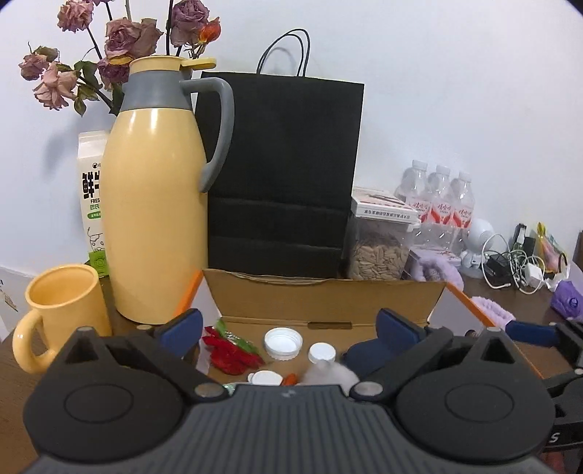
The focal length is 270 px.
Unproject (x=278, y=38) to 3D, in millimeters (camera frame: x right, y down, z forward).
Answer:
(-21, -383, 403)

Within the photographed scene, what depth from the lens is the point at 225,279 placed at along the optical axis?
0.301m

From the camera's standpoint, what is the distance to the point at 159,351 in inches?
2.96

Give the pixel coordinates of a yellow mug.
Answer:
(61,302)

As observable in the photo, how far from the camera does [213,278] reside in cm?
29.9

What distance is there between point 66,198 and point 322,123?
1.960 ft

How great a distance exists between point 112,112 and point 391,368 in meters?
0.464

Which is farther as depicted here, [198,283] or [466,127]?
[466,127]

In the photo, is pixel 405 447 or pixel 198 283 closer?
pixel 405 447

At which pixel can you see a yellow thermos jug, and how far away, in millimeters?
(157, 204), 252 millimeters

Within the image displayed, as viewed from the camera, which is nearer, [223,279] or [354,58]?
[223,279]

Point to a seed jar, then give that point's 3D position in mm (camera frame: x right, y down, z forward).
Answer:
[379,248], at (145, 8, 426)

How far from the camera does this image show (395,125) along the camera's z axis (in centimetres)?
47.4

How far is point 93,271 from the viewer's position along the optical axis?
0.803 feet

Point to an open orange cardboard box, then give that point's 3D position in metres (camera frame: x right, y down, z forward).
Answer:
(328,298), at (0.046, 0.066, 0.320)

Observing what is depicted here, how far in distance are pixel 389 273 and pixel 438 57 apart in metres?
0.475

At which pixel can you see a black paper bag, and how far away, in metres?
(280, 175), 0.397 metres

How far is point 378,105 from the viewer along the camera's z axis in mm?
459

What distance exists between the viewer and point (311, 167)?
391 mm

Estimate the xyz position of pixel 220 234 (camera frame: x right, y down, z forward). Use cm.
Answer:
(-11.0, -1.4, 42.3)

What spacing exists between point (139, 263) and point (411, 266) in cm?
39.7

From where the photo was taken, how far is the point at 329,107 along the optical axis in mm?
358

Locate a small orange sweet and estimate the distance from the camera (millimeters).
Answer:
(289, 379), 244 millimeters
